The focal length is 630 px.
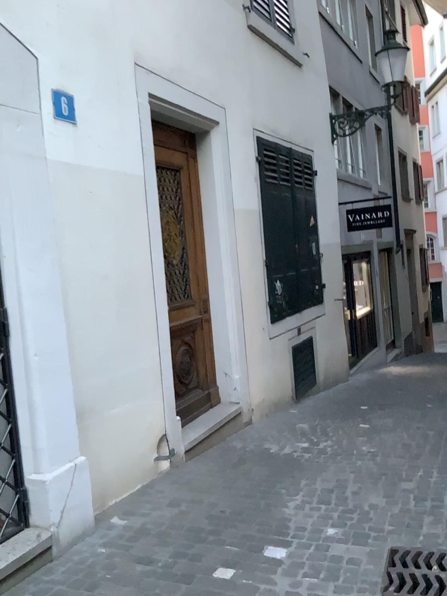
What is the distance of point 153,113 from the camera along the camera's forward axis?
183 inches

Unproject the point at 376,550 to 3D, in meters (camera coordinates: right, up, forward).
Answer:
(0.75, -1.24, 3.13)

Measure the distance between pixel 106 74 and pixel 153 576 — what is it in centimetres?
289

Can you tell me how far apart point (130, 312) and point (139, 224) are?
2.03ft

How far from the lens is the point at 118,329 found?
3975mm

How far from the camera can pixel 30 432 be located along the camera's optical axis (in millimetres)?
3192

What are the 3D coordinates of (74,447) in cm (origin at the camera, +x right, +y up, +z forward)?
(-82, -82, 344)

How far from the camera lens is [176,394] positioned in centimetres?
486

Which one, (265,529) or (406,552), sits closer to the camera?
(406,552)

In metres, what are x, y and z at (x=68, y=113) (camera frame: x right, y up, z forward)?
(-0.88, 1.05, 3.53)

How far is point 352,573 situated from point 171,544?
0.93 m

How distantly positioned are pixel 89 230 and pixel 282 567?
6.91 ft

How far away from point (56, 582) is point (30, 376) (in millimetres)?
974

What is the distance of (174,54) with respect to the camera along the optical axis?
4.76 meters

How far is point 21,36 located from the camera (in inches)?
125

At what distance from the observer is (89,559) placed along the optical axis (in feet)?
10.2

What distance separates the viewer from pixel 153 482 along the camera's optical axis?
424cm

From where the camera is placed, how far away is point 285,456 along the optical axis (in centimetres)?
473

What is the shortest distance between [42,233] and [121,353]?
1045 mm
